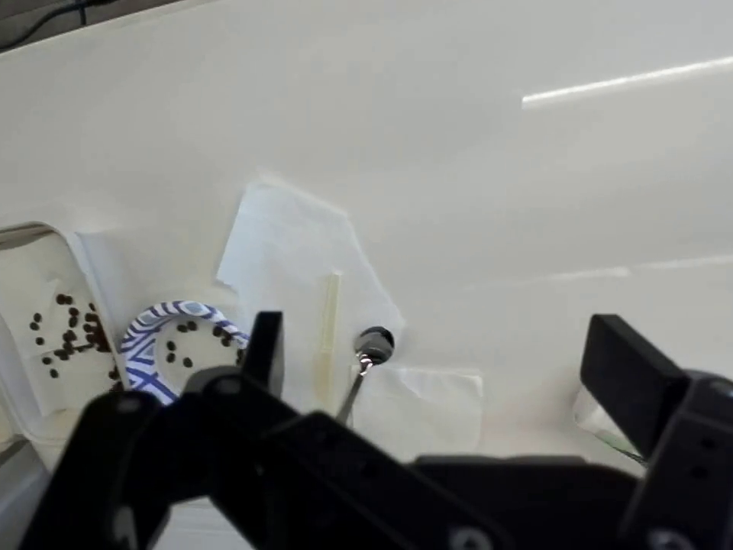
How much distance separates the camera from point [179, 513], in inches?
Roughly 25.3 in from the viewpoint.
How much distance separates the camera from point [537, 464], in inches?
Roughly 3.9 in from the viewpoint.
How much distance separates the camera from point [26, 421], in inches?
Roughly 22.8 in from the viewpoint.
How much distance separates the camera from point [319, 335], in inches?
Roughly 20.7 in from the viewpoint.
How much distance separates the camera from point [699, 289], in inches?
Roughly 18.1 in from the viewpoint.
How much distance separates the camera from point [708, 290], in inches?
Roughly 18.1 in from the viewpoint.
